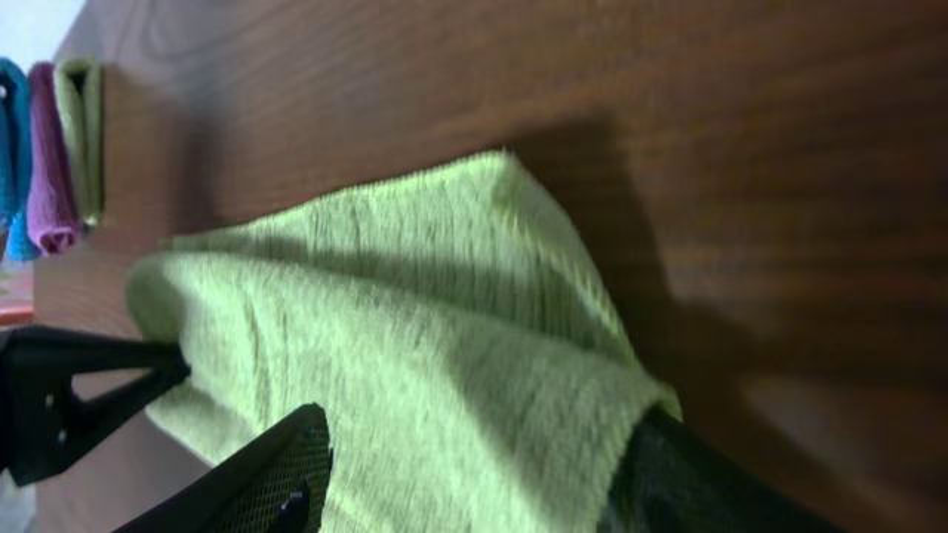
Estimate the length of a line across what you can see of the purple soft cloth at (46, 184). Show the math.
Real span ≈ 14.9 cm
Edge pixels: (31, 96), (58, 253)
Span in the image = √((58 − 31)² + (253 − 96)²) = 159 px
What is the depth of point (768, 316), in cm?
8.8
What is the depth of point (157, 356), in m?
0.258
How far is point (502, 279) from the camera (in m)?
0.122
